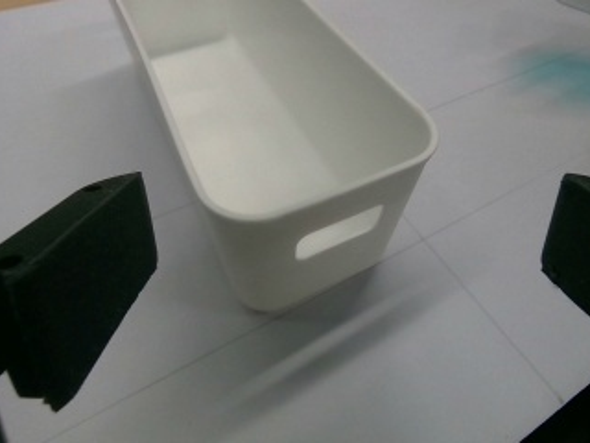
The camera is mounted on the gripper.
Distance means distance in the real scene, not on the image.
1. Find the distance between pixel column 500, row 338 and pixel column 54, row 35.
42.4 cm.
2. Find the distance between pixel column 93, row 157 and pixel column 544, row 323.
29.9 cm.
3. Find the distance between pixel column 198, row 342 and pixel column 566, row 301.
20.3 cm.
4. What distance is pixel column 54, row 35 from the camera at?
36.7 cm.
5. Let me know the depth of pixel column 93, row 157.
28.1 cm.
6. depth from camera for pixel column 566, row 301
21.4 cm.
